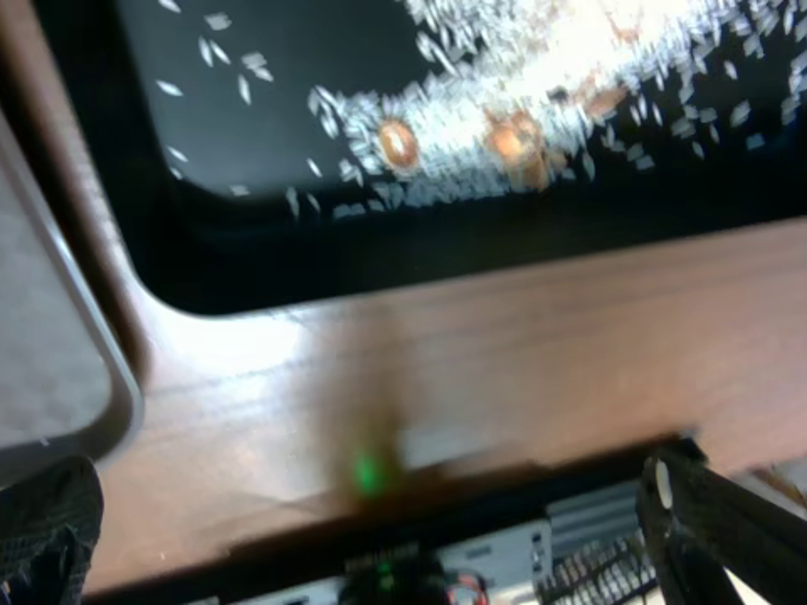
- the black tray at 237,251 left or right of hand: left
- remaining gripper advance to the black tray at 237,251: 122 millimeters
